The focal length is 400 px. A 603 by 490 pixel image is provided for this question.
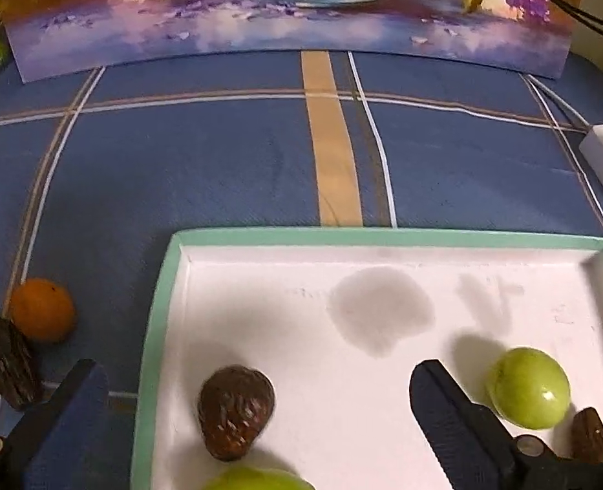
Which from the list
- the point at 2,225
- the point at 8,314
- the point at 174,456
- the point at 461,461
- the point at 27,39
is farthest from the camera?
the point at 27,39

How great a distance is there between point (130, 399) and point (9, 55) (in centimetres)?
42.8

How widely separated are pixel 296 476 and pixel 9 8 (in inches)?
17.55

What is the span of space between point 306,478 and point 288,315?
0.09 meters

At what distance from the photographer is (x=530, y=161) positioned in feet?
0.92

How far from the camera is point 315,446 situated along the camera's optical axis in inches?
6.86

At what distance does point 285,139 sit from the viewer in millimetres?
266

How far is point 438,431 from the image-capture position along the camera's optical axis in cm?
9.0

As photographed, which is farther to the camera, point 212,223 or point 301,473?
point 212,223

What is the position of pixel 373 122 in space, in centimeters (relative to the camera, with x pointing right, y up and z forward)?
(5.5, 9.0, 28.0)

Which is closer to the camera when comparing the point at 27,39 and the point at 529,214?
the point at 529,214

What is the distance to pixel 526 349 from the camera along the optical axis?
0.564 ft

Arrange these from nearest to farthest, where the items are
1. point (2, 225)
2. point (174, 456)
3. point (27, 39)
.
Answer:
1. point (174, 456)
2. point (2, 225)
3. point (27, 39)

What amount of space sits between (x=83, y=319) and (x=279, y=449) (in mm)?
131

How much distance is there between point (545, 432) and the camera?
177mm

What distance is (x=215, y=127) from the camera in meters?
0.27

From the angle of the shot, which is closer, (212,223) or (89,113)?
(212,223)

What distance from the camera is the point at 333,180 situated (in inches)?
9.75

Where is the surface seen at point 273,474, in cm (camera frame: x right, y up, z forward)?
(-1.0, -9.6, 14.6)

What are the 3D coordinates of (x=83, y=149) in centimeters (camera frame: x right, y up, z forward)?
(-16.3, 7.4, 26.1)

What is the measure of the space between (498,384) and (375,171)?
0.493ft

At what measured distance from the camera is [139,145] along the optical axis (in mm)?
264

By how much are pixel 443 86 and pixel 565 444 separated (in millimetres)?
293
